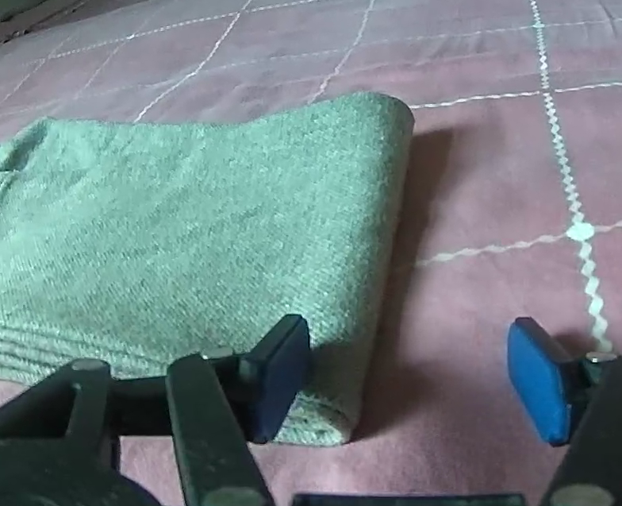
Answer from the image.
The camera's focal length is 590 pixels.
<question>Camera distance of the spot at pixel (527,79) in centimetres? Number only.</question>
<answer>33.1</answer>
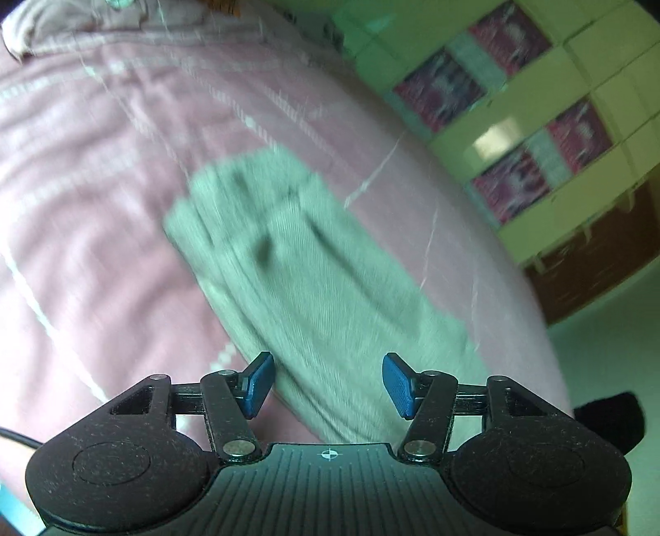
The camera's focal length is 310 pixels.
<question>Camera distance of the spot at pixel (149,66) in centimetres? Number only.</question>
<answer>23.3</answer>
